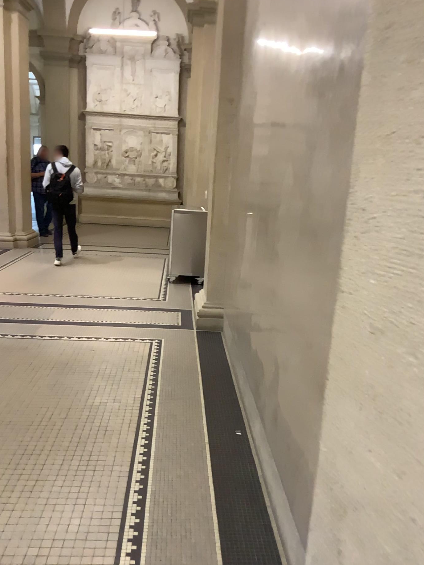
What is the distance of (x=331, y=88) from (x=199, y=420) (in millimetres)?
2114

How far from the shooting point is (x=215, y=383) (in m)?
3.61

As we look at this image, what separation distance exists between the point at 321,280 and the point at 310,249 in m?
0.21

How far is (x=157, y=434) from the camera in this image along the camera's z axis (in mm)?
2850

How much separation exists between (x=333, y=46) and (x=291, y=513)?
1679mm

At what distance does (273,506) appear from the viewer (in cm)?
222

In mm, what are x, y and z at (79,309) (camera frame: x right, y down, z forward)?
(-1286, 265, 4752)

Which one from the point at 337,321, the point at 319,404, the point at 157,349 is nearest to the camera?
the point at 337,321

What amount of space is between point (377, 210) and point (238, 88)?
373cm

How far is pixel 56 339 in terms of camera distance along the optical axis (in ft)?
14.0

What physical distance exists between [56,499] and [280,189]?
1791 millimetres

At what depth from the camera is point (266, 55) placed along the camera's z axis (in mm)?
2962

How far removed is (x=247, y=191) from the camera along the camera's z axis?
342 cm

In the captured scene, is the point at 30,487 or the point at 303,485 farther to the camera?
the point at 30,487

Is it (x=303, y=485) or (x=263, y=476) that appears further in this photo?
(x=263, y=476)

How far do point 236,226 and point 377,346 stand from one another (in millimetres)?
3469

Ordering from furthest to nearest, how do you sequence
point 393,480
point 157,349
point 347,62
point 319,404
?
point 157,349
point 319,404
point 347,62
point 393,480

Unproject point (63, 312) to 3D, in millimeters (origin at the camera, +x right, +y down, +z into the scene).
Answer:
(-1430, 285, 4713)

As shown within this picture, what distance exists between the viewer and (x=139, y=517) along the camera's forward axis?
215 centimetres

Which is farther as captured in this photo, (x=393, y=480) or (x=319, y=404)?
(x=319, y=404)

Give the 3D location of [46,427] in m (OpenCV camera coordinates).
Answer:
(-0.95, 0.84, 2.83)

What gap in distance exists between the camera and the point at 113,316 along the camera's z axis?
473 cm

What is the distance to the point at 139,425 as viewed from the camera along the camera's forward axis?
2923mm
